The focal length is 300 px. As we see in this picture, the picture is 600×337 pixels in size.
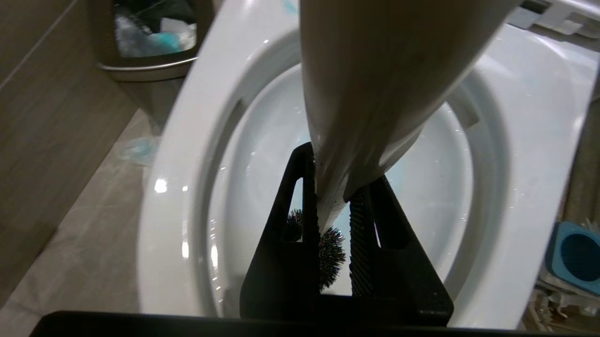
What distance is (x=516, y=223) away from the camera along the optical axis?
10.80 inches

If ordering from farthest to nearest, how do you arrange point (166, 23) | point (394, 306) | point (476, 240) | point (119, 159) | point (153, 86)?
point (119, 159), point (166, 23), point (153, 86), point (476, 240), point (394, 306)

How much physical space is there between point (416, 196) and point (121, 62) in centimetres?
45.1

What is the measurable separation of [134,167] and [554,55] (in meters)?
0.75

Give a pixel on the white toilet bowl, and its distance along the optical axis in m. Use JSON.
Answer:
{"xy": [173, 187], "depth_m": 0.260}

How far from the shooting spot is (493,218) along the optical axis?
29.2 cm

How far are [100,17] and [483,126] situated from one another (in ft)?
1.77

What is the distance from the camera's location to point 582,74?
0.32m

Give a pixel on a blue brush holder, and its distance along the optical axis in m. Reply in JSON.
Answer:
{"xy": [574, 255], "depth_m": 0.515}

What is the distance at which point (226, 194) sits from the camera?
324mm

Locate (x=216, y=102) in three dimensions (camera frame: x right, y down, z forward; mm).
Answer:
(-80, -62, 283)

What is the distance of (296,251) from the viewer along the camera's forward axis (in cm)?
8.1

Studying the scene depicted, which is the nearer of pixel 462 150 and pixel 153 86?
pixel 462 150

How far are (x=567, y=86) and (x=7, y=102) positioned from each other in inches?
28.65

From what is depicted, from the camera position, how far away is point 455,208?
0.35 m

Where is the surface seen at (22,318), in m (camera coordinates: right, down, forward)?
(-0.546, 0.295, 0.582)

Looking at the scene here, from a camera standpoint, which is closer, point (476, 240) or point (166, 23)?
point (476, 240)

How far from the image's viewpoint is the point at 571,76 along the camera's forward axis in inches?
12.36

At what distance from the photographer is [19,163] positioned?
19.58 inches
